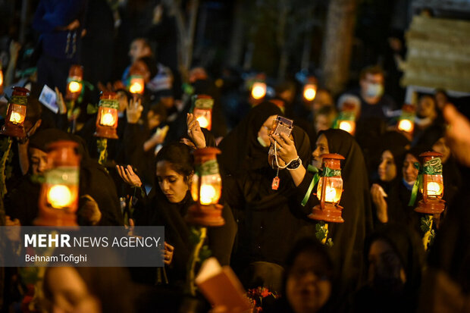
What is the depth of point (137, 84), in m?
14.117
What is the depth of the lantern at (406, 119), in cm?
1517.2
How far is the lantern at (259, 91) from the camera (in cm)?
1632.8
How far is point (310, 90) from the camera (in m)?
19.250
